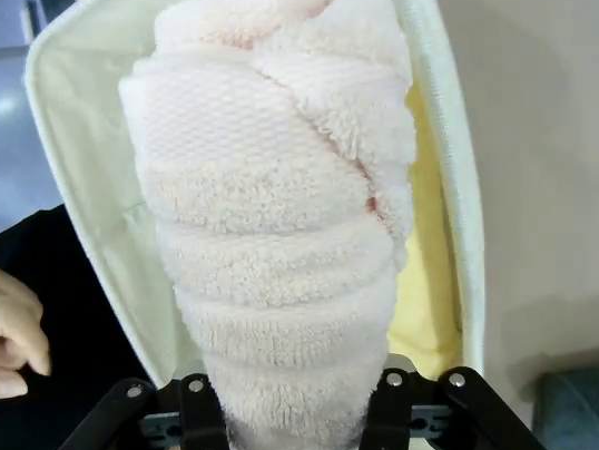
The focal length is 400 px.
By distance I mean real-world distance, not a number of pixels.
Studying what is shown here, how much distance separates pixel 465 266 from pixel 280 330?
113mm

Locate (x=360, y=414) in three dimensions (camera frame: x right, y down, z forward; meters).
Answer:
(0.017, 0.051, 0.100)

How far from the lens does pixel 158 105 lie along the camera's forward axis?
0.07m

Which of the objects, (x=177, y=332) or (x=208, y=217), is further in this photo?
(x=177, y=332)

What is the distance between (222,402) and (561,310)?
271 mm

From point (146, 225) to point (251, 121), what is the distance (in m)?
0.24

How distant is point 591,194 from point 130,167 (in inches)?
13.00

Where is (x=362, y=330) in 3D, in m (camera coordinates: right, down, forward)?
(0.015, 0.025, 0.092)

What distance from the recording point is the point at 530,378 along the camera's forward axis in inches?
11.11

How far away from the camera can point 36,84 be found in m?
0.21

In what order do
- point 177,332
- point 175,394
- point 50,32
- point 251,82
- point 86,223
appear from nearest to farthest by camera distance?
point 251,82, point 175,394, point 50,32, point 86,223, point 177,332

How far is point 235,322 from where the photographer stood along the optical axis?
8.7cm

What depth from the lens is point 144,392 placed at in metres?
0.10

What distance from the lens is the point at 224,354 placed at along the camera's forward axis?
9.0cm

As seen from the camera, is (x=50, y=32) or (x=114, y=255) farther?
(x=114, y=255)

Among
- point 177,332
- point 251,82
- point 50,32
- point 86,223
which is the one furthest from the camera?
point 177,332

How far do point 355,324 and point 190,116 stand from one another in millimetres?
58

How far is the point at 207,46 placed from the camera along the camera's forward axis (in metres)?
0.08

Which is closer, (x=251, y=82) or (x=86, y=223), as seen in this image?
(x=251, y=82)

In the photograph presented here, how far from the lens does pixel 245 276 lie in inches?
3.26

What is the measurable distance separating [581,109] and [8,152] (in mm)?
1915

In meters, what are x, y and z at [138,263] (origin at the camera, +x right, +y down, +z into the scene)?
(-0.118, 0.028, 0.280)

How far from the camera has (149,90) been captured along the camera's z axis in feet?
0.24
